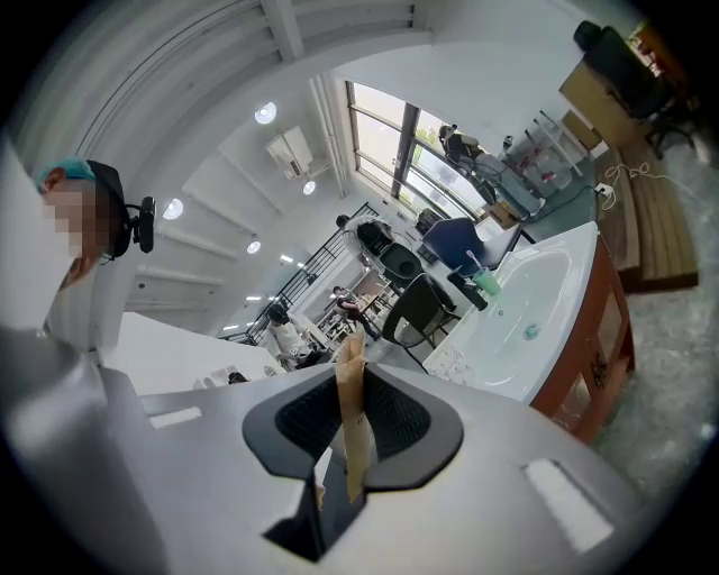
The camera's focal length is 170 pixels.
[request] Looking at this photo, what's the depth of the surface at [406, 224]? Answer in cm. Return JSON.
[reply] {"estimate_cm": 553.6}
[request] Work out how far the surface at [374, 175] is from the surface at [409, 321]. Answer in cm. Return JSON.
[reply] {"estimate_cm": 580.5}
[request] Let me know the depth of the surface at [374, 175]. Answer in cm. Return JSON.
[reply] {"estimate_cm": 528.1}
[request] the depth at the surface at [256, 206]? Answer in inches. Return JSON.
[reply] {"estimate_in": 200.1}
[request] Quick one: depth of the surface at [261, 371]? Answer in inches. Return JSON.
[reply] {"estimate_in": 143.9}
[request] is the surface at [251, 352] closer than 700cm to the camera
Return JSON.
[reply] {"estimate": true}
